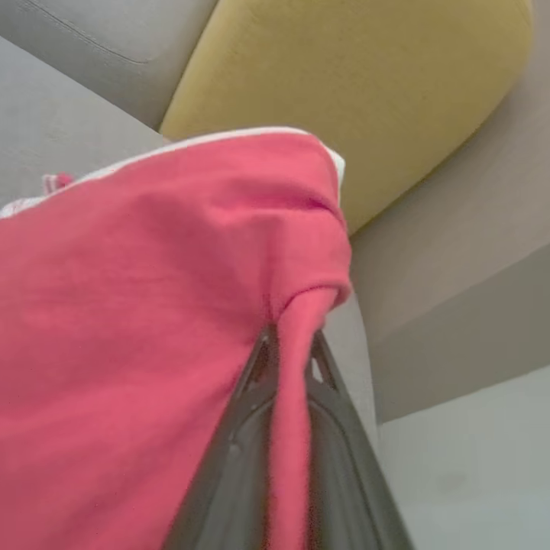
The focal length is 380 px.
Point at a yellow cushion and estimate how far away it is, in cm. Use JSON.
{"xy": [381, 73], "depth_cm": 38.3}
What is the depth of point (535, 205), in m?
0.38
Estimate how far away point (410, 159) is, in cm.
45.6
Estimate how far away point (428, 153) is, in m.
0.45
